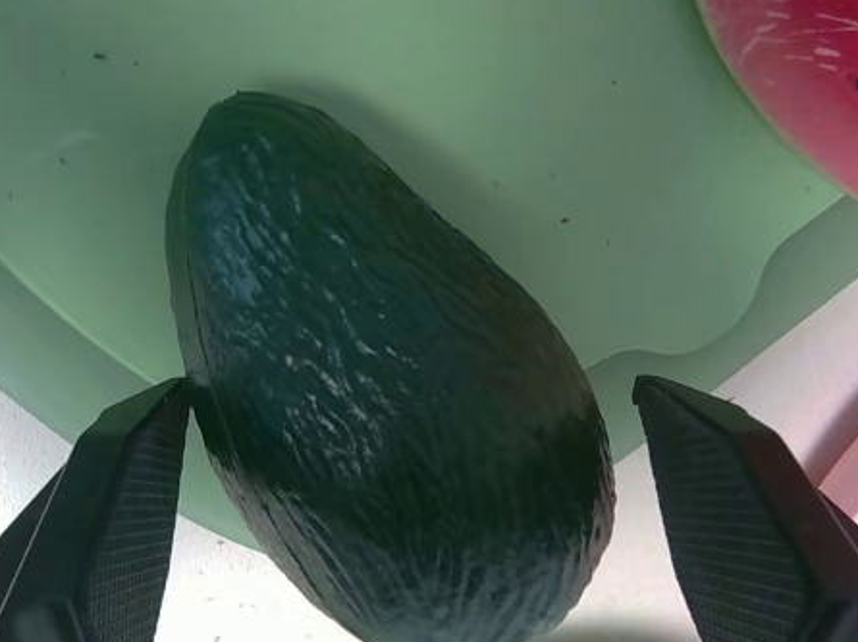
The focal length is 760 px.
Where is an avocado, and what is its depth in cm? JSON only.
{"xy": [398, 415], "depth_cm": 9.9}
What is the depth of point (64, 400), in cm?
14.5
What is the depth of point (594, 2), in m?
0.14
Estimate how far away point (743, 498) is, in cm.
9.0
